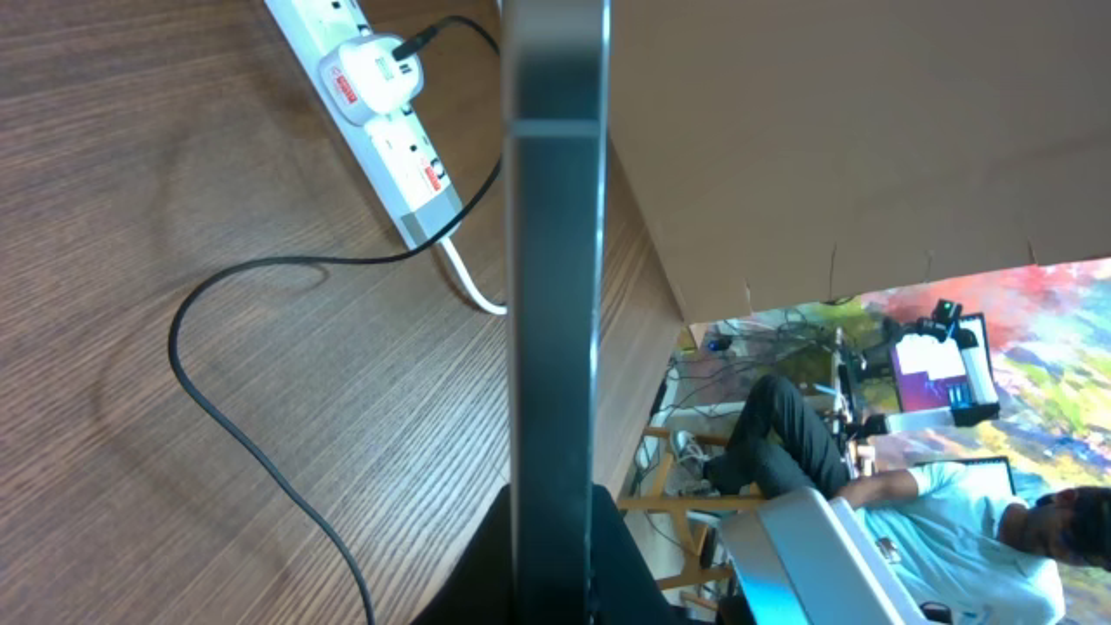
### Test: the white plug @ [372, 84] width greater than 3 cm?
yep

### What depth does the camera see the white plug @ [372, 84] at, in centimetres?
about 37.0 cm

